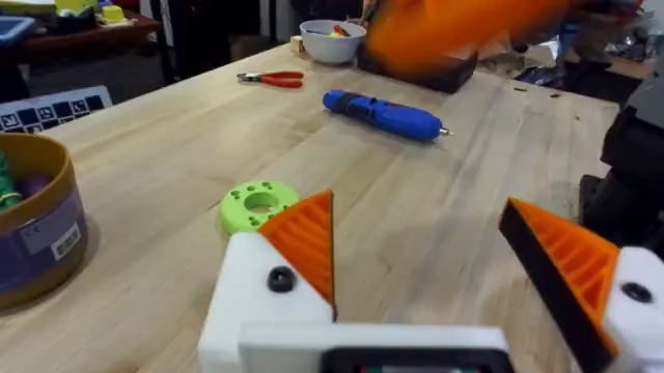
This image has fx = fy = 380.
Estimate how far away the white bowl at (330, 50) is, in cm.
84.7
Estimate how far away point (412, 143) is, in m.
0.599
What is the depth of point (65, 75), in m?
3.022
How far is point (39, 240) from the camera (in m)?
0.295
